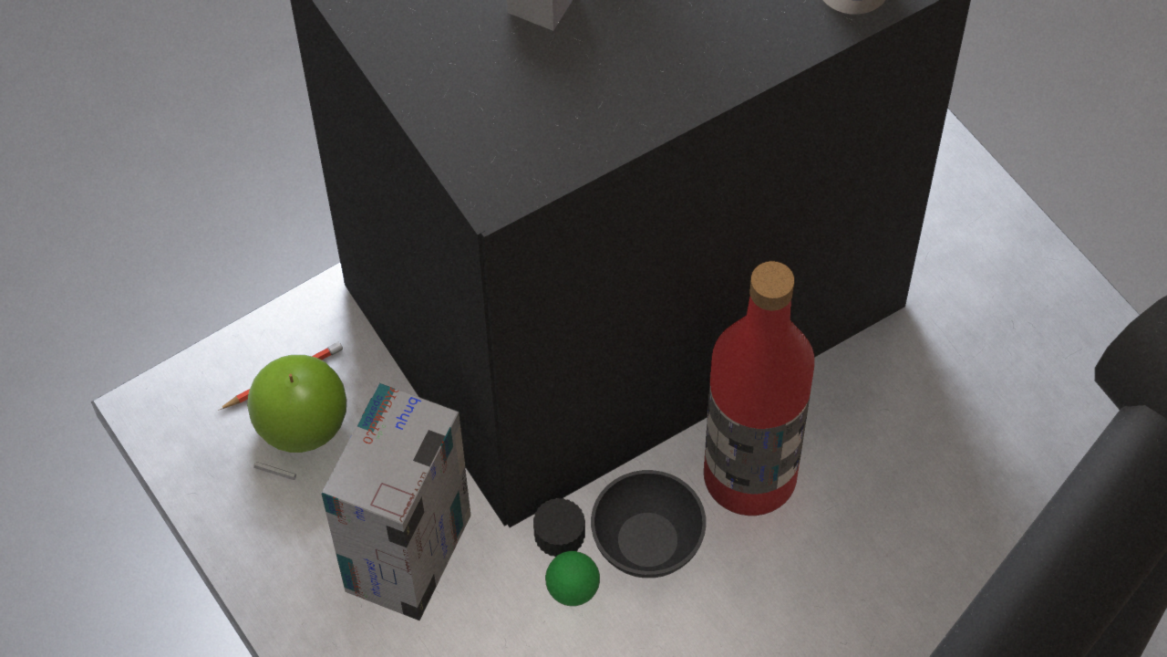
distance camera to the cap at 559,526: 6.0 ft.
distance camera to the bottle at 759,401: 5.6 ft.
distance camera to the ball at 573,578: 5.9 ft.
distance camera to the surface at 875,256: 6.1 ft.
